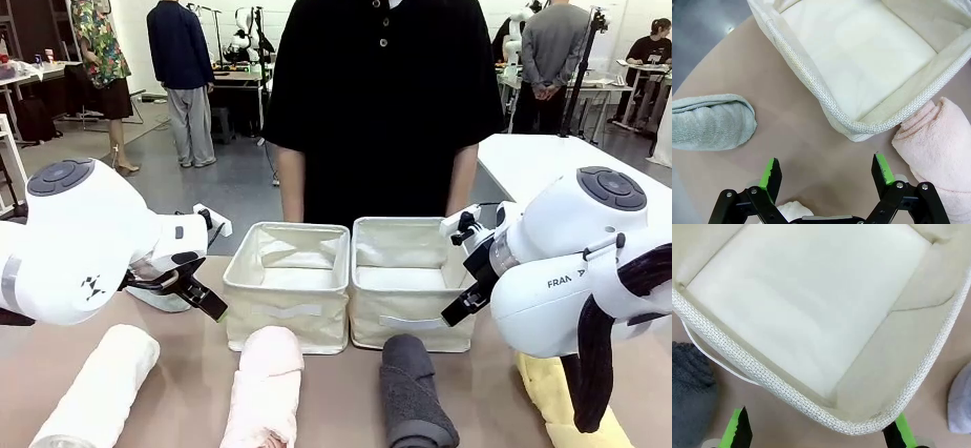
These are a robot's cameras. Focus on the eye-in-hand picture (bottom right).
Measured from the camera, point 819,248 is 11.0 in away.
A straight line from point 819,248 to point 757,444 would be 8.9 in long.
Point 726,242 lies at roughly 10.3 in from the camera.
The z-distance from the camera to point 757,444 is 9.0 in.
As far as I can tell, point 969,390 is 8.5 in from the camera.
